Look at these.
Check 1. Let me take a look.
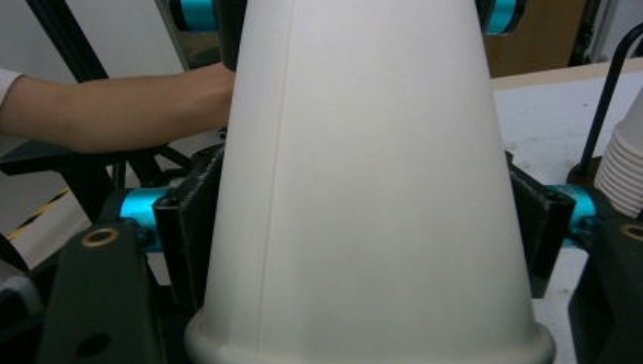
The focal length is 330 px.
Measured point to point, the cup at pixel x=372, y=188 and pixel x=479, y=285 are 1 inch apart.
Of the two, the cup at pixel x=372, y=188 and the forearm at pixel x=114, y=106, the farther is the forearm.
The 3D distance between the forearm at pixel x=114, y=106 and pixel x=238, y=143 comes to 14 inches.
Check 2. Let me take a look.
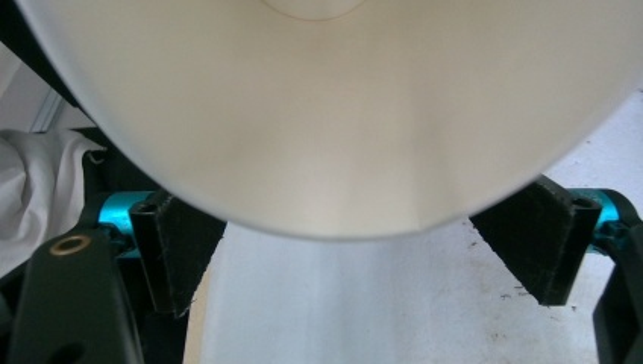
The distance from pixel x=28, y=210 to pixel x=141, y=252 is 13 inches.
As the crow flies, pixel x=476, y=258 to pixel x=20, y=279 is 7 inches.
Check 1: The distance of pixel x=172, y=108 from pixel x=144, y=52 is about 107 inches.
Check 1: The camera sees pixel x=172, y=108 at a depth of 13 inches.
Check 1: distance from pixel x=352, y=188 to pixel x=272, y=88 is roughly 1 inch
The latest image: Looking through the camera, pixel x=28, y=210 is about 12 inches away.
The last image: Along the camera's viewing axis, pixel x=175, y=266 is 3 inches out.
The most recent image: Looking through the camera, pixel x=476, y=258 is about 7 inches away.
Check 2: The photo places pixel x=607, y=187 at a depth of 7 inches.
